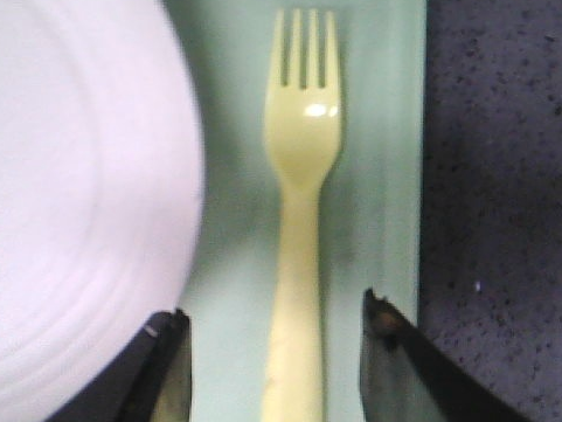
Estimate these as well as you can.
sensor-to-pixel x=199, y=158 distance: 7 inches
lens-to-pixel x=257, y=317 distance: 8 inches
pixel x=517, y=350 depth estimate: 8 inches
